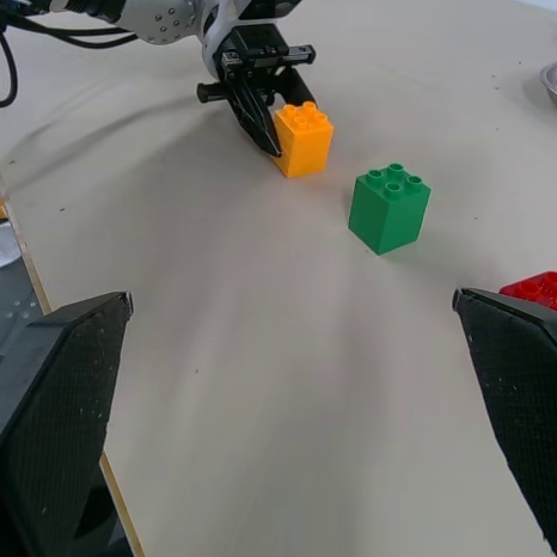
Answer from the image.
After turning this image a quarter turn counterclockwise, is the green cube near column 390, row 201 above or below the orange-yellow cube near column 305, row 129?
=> above
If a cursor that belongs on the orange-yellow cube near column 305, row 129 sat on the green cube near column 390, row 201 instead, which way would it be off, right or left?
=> right
